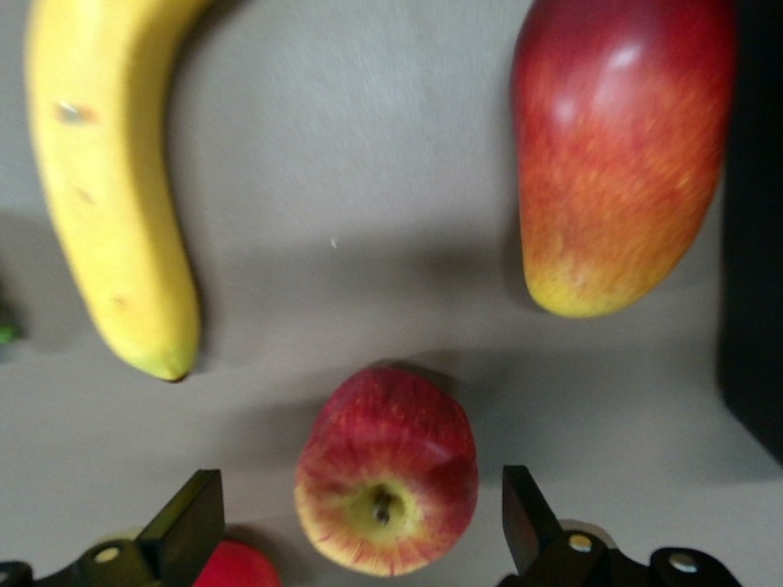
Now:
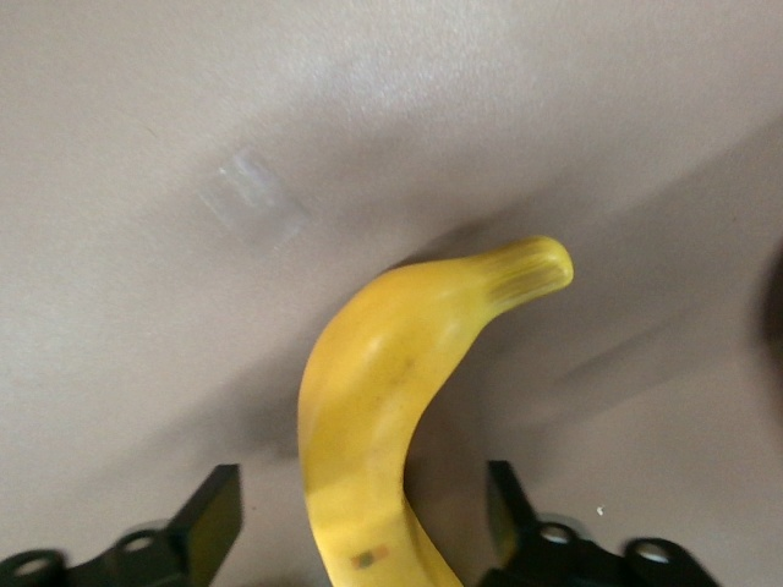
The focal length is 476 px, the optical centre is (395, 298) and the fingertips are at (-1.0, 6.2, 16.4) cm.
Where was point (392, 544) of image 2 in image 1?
[102, 116]
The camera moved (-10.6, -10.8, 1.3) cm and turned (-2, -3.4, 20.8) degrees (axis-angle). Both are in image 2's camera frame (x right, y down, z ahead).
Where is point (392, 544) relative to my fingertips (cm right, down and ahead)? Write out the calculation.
Same point in image 1: (102, 116)
Lens distortion: small
Corrected for the turn = (102, 116) rotated by (2, 3.4, -20.8) degrees = (90, 213)
Shift in y = 213 − 544 = -331 px
Pixels from centre = 213 − 298 = -85 px
Depth = (focal length × move down − pixels from centre × move ahead) / shift = (476 × (-10.8) − (-85) × 1.3) / (-331) = (-5140.8 − (-110.5)) / (-331) = -5030.3 / (-331) = 15.2 cm
Right of the camera = (x − centre x) × depth / focal length = (392 − 395) × 15.2 / 476 = -0.1 cm
Down from the camera = (y − centre y) × depth / focal length = (544 − 298) × 15.2 / 476 = 7.9 cm
From the fingertips = (right, down, depth) − fingertips = (-0.1, 7.9, 15.2) − (-1.0, 6.2, 16.4) = (0.9, 1.7, -1.2) cm
Is that point where the fingertips would close? maybe
